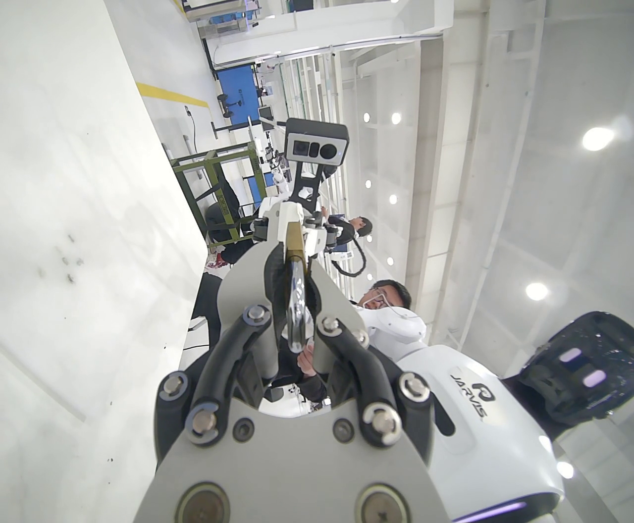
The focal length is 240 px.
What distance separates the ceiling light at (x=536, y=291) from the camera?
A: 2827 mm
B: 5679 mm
A
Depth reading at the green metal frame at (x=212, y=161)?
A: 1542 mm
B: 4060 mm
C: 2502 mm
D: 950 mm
A
